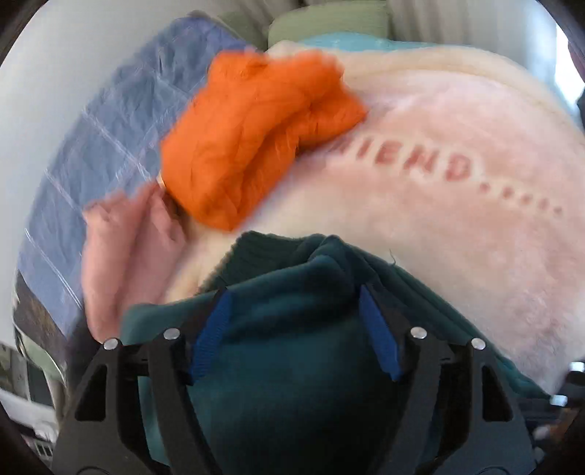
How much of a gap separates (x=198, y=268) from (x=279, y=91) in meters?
0.210

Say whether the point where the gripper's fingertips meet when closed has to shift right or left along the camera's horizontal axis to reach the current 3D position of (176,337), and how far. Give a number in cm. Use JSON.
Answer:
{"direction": "left", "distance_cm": 4.4}

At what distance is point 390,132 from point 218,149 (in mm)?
176

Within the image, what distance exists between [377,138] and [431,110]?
7.7 cm

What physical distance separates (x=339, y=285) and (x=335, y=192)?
0.106 meters

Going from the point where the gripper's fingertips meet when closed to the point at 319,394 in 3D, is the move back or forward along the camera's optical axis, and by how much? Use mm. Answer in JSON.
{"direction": "back", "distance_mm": 40}

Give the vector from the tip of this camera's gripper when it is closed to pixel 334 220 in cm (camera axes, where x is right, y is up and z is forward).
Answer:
(3.4, 4.5, 5.4)

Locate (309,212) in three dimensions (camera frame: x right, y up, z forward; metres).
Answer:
(0.014, 0.017, 0.202)

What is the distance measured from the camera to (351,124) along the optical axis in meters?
0.229

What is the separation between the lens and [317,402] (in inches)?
3.47

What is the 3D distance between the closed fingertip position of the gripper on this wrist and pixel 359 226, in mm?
76

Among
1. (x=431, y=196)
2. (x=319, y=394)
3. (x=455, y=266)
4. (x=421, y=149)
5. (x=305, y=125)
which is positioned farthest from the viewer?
(x=305, y=125)

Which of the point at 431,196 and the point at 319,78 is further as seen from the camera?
the point at 319,78

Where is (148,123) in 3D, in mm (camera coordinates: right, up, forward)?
(-551, 411, 646)

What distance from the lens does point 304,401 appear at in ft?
0.293

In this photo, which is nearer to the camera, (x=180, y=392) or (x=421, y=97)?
(x=180, y=392)

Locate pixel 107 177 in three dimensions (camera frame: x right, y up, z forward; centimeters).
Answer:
(-70.5, 20.6, 61.0)

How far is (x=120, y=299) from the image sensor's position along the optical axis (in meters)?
0.223

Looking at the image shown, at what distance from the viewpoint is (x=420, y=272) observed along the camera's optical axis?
12.6cm

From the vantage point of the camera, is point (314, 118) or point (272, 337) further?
point (314, 118)

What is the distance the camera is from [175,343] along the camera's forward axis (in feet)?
0.217

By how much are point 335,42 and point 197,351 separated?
2.436ft

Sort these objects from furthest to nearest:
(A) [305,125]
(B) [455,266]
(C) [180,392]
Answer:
(A) [305,125]
(B) [455,266]
(C) [180,392]

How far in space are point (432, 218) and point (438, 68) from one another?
30.5 cm

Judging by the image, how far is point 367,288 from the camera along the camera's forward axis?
4.24 inches

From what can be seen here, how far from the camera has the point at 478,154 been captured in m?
0.144

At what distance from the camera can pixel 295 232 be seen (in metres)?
0.197
